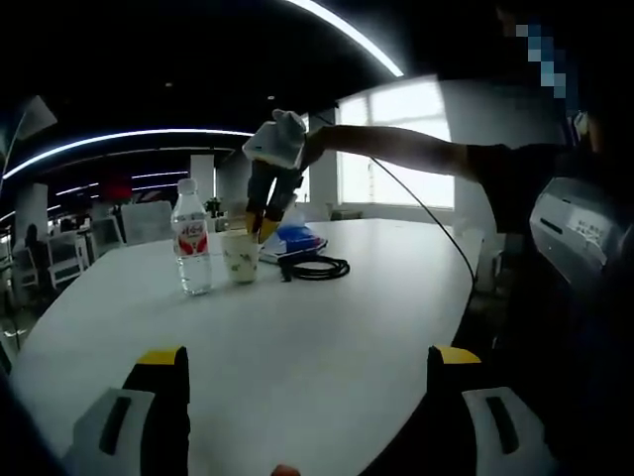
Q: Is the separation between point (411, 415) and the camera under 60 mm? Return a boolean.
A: false
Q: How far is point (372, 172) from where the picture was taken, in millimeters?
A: about 2735 mm
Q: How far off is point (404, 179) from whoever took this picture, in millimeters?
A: about 2340 mm
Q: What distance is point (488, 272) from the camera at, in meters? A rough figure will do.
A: about 1.57 m
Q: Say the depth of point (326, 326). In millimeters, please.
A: about 216 mm
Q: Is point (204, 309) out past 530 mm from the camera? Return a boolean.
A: false
